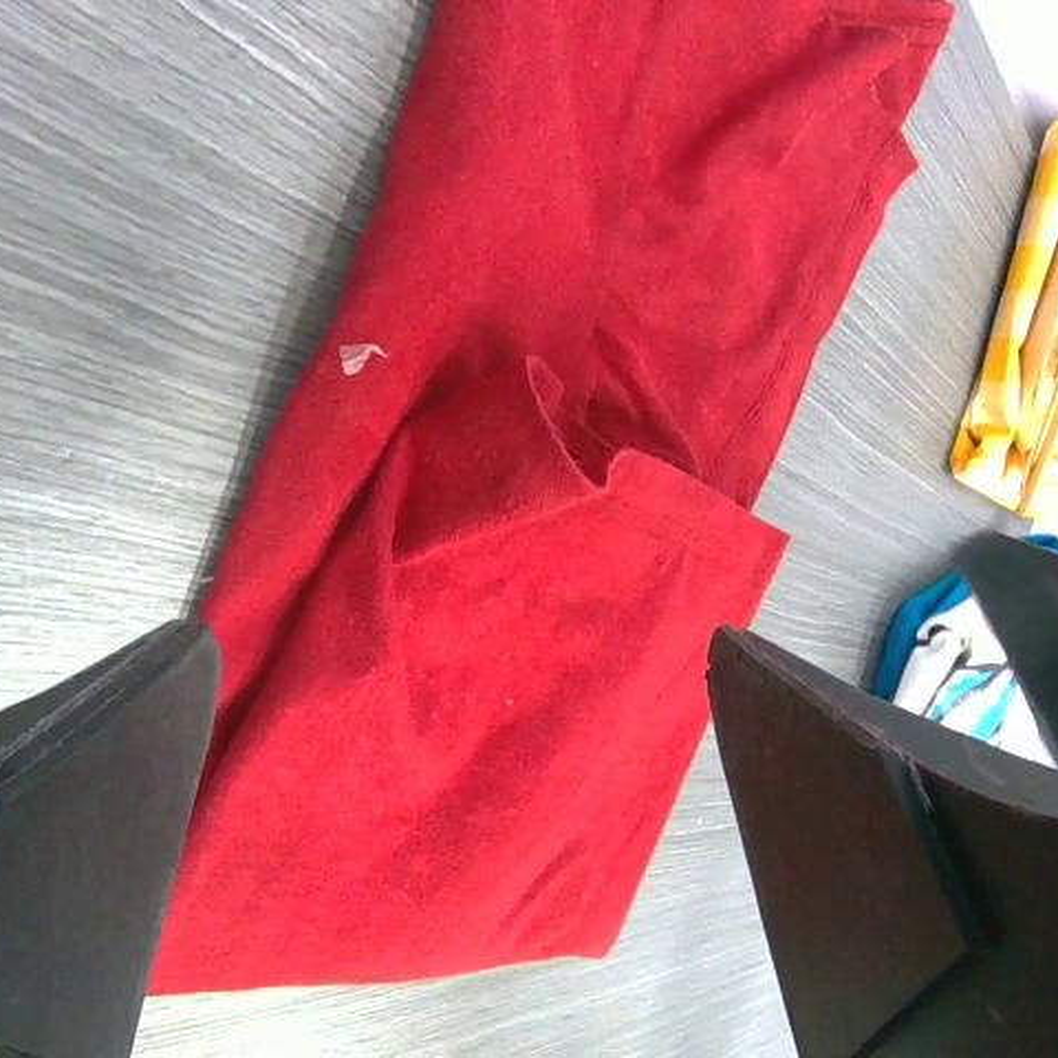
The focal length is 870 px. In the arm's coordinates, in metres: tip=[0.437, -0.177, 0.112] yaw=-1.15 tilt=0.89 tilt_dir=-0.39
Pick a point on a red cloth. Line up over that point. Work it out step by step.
Red cloth: at (695, 221)
Where the gripper would land: (211, 521)
Offset right in the image: about 0.166 m
Offset up in the image: about 0.075 m
Image right, in the arm's axes = (cos(yaw), sin(yaw)) = (cos(-1.15), sin(-1.15)) = (0.408, -0.913)
Image up, in the arm's axes = (-sin(yaw), cos(yaw)) = (0.913, 0.408)
Move = offset right * image right + offset up * image up = 0.166 * (0.408, -0.913) + 0.075 * (0.913, 0.408) = (0.136, -0.121) m
Goal = tip + move = (0.437, -0.177) + (0.136, -0.121) = (0.573, -0.298) m
Length of the move = sqrt(0.136^2 + (-0.121)^2) = 0.182 m
Already lined up (within 0.02 m)? 0.182 >= 0.02, so no
